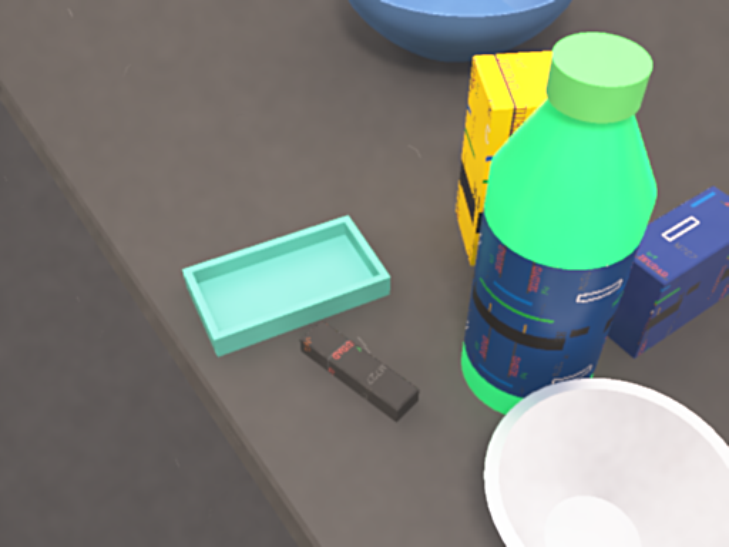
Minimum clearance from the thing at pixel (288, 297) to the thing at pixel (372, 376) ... 0.8 cm
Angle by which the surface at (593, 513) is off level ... 0 deg
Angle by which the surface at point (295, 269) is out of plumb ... 90 deg
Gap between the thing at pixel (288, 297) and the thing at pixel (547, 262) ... 4.5 cm
